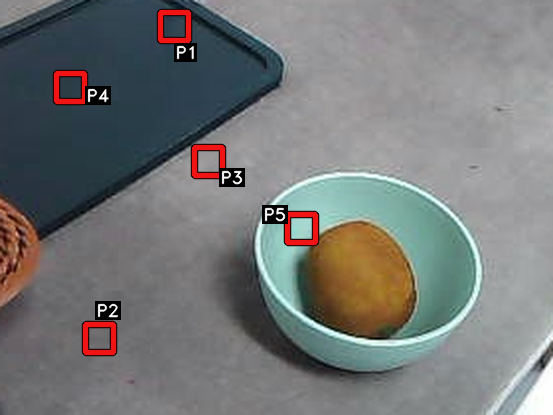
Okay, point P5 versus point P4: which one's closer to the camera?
point P5
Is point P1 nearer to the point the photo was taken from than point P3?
No.
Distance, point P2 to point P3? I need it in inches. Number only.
5.9
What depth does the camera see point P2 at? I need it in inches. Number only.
18.7
